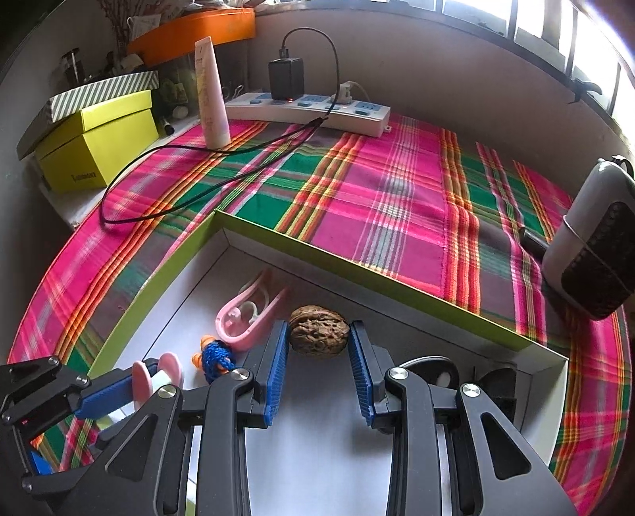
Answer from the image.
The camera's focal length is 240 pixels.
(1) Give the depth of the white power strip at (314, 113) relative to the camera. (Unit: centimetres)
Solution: 27.5 cm.
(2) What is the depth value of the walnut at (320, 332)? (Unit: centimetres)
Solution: 10.6 cm.
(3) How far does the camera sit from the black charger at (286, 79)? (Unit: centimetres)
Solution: 26.9 cm.
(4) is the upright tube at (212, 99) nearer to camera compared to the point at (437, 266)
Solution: Nope.
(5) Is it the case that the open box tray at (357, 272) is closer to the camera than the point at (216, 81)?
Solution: Yep.
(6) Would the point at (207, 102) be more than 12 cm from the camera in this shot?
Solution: Yep.
